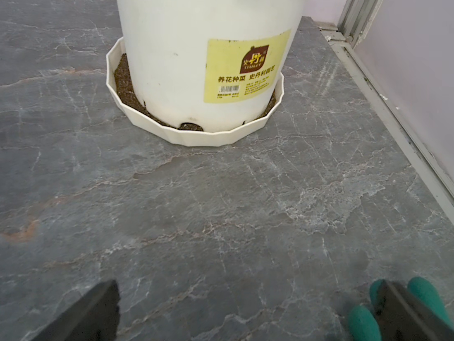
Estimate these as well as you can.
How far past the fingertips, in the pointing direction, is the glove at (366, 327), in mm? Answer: roughly 32 mm
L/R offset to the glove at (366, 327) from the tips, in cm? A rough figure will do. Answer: right 7 cm
